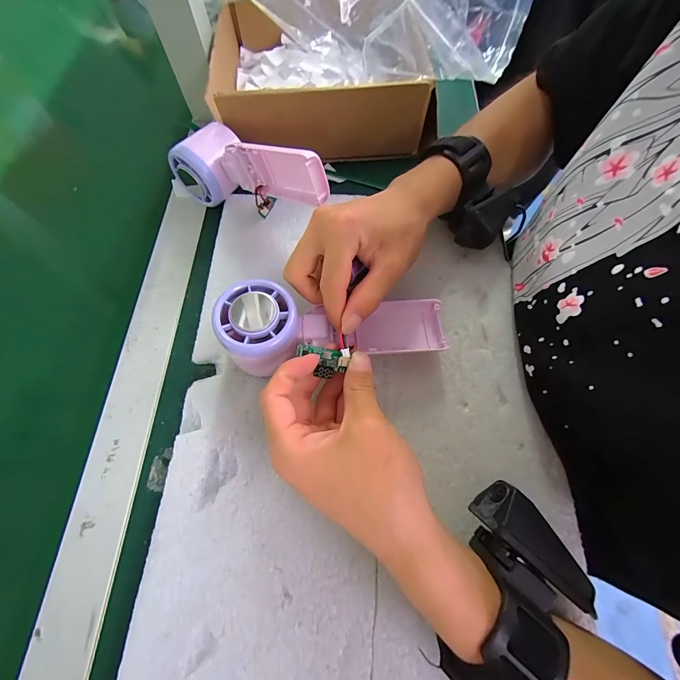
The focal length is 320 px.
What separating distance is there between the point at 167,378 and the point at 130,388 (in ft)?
0.09

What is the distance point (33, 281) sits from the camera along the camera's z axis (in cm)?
59.4

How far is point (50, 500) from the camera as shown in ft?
2.16

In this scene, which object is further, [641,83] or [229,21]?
[229,21]

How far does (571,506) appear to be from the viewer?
0.22 m

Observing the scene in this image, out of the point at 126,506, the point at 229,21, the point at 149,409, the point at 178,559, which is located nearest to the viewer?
the point at 178,559

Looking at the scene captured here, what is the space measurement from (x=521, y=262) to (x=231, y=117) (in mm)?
287

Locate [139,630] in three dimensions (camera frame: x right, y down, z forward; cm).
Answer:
(-11.8, 17.1, 18.8)

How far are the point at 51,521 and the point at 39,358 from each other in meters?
0.33

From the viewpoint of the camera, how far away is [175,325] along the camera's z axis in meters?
0.28

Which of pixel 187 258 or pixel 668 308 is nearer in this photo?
pixel 668 308

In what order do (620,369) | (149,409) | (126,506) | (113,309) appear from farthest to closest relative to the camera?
(113,309)
(149,409)
(126,506)
(620,369)

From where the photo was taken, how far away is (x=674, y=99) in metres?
0.17

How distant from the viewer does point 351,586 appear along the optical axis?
199 millimetres

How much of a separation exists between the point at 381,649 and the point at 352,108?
0.41m

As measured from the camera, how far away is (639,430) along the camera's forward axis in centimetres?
17.4

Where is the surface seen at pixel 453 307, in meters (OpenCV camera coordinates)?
(0.097, -0.028, 0.274)

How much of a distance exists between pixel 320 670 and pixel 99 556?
0.519ft

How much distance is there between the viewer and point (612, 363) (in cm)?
18.4

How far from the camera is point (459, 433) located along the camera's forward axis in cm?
23.6

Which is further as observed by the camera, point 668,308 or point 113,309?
point 113,309

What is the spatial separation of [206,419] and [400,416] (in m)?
0.14

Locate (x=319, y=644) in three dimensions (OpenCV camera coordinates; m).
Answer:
(-0.012, 0.180, 0.189)
